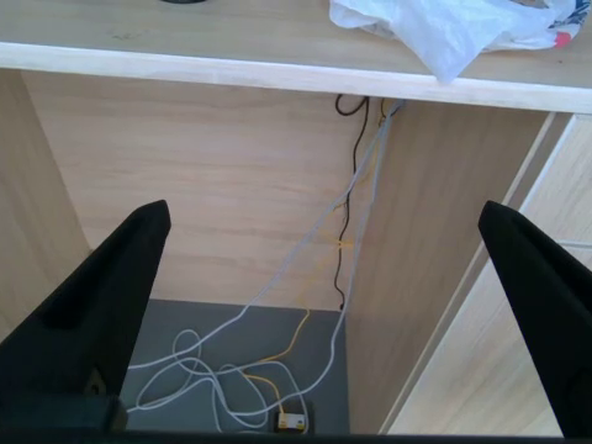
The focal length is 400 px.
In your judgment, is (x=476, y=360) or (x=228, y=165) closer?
(x=476, y=360)

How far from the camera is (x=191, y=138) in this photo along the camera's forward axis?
34.88 inches

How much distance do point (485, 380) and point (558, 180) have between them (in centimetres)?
34.5

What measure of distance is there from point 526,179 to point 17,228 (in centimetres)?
90.1

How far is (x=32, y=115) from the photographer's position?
0.85 metres

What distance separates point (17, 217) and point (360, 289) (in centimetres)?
76.4

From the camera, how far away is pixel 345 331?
1.19 metres

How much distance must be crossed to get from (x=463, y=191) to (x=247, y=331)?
85.9 centimetres

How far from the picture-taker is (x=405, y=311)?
65.2 centimetres

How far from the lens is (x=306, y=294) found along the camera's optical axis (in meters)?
1.21

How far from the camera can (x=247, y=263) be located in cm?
113.5

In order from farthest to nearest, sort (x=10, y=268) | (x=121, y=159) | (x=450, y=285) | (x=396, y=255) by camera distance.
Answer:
1. (x=121, y=159)
2. (x=10, y=268)
3. (x=396, y=255)
4. (x=450, y=285)

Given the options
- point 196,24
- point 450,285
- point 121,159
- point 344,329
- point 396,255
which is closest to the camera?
point 196,24

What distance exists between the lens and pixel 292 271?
1151mm

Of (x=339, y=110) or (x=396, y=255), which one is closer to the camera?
(x=396, y=255)

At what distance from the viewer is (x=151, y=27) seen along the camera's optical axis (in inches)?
12.78

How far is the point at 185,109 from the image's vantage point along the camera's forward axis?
84.3 cm

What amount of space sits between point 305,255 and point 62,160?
62.3cm

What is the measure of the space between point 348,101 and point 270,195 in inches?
11.28

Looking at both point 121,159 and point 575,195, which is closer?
point 575,195

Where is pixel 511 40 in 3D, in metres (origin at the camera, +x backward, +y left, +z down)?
(-0.305, -0.158, -0.134)

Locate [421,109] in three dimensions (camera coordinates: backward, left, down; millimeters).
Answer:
(-652, -198, -178)

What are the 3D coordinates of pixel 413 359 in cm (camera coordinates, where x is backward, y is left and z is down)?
(-59.6, -17.1, 20.0)
